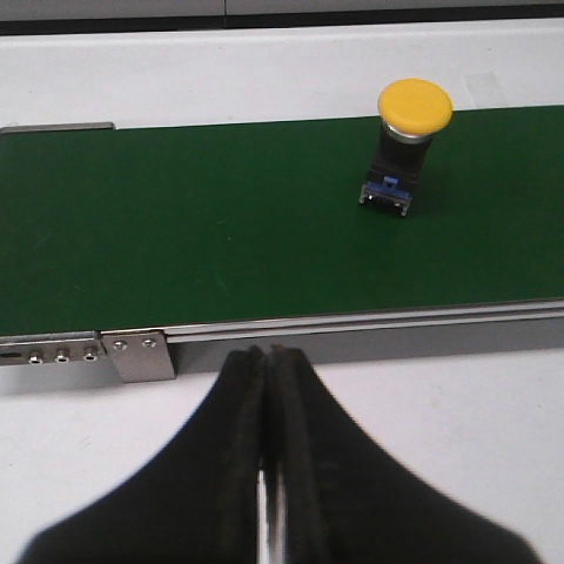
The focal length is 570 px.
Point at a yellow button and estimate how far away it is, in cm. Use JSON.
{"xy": [416, 106], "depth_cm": 29.6}
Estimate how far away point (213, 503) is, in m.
0.066
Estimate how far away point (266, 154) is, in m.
0.377
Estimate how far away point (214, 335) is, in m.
0.321
